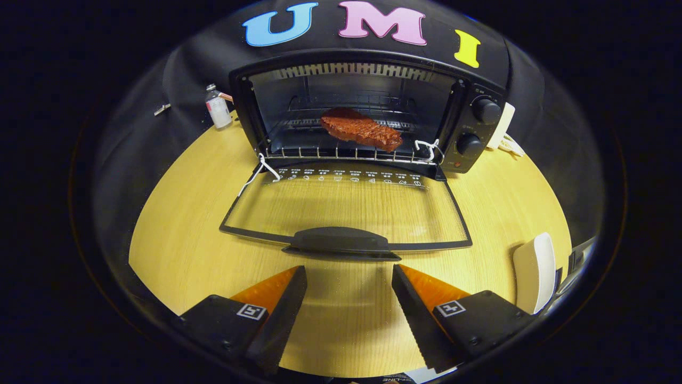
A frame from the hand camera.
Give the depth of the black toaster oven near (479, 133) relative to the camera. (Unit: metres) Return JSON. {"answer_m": 0.160}
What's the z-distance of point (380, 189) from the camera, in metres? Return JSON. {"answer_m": 0.238}
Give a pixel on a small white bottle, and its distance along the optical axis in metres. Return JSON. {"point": [218, 109], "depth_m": 0.342}
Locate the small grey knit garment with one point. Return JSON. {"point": null}
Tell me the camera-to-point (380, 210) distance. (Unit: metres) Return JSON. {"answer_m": 0.215}
